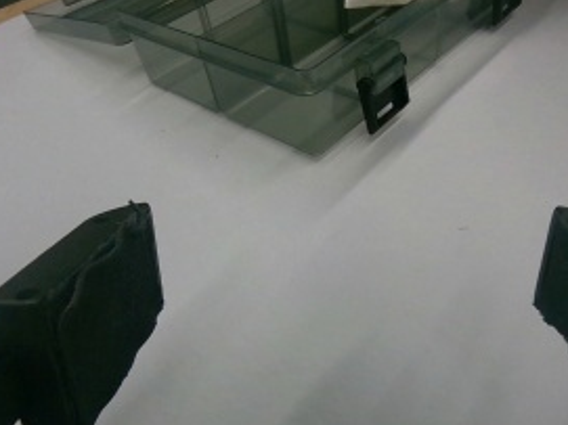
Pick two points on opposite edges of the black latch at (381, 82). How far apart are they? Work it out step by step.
Actual size ~ 3.2 cm
Endpoints: (379, 45), (385, 124)
Size in the image = sqrt((385 - 379)**2 + (124 - 45)**2) = 79 px
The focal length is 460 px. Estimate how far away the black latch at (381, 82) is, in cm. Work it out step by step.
Distance from the camera = focal length * actual size / size in the image = 460 * 3.2 / 79 = 18.6 cm
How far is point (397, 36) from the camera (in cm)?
19.5
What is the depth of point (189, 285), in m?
0.160
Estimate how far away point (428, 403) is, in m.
0.125
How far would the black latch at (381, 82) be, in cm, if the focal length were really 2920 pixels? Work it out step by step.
Distance from the camera = focal length * actual size / size in the image = 2920 * 3.2 / 79 = 118.3 cm
